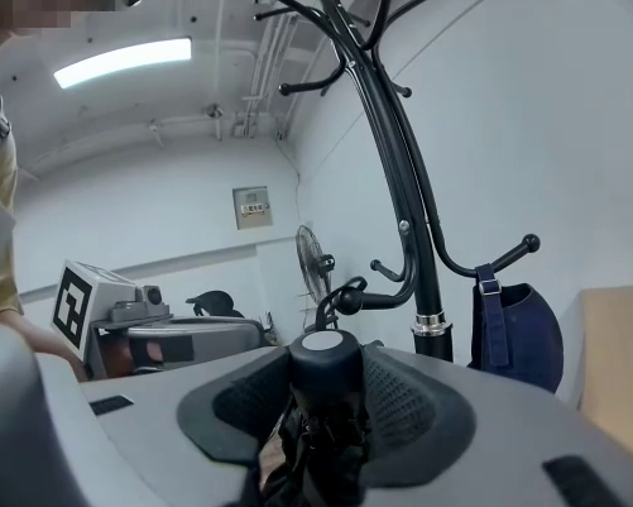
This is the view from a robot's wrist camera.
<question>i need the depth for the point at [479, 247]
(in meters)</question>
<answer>I'd estimate 0.784 m.</answer>
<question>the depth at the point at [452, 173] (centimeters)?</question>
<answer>Somewhere near 83.9 cm.</answer>
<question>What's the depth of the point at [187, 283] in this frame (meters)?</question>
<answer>About 2.095 m from the camera.</answer>
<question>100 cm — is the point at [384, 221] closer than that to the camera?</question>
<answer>No</answer>
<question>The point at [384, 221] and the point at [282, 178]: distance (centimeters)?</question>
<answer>Somewhere around 179.8 cm.</answer>
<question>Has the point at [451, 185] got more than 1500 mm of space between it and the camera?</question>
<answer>No</answer>
